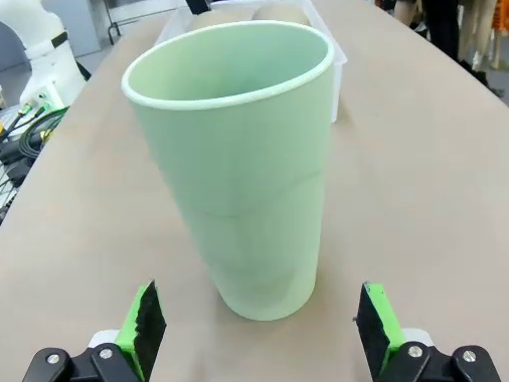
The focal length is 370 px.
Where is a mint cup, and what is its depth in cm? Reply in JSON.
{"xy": [229, 99], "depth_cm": 11.0}
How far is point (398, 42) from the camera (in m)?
0.540
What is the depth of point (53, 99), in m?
0.767
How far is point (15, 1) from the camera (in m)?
0.575
